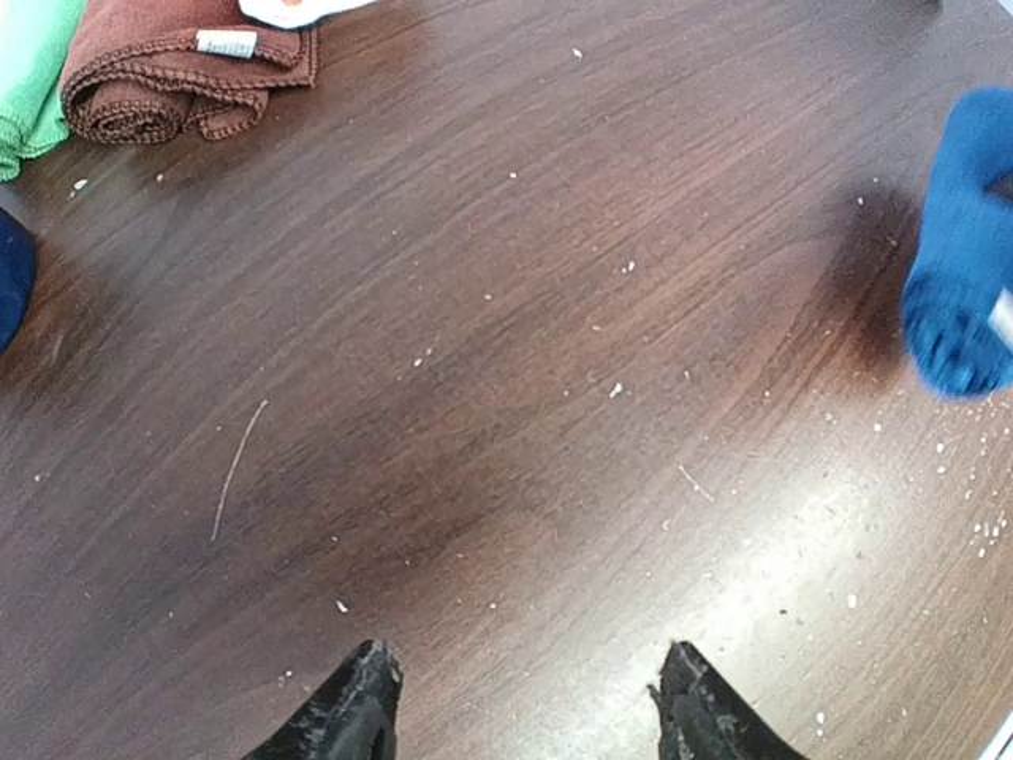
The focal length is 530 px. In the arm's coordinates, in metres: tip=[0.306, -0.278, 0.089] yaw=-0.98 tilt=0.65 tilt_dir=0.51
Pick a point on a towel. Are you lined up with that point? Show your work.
Towel: at (160, 70)
Where the gripper would land if lowered vertically: (511, 604)
Gap right in the picture ≈ -0.144 m
Gap up in the picture ≈ 0.191 m
Picture right, in the arm's axes = (cos(yaw), sin(yaw)) = (cos(-0.98), sin(-0.98)) = (0.557, -0.830)
Picture up, in the arm's axes = (-sin(yaw), cos(yaw)) = (0.830, 0.557)
Move = gap right × picture right + gap up × picture up = -0.144 × (0.557, -0.830) + 0.191 × (0.830, 0.557) = (0.078, 0.226) m
New position = tip + move = (0.306, -0.278) + (0.078, 0.226) = (0.384, -0.052) m
Distance to move = √(0.078² + 0.226²) = 0.239 m
Lined up (within 0.02 m)? 0.239 ≥ 0.02, so no
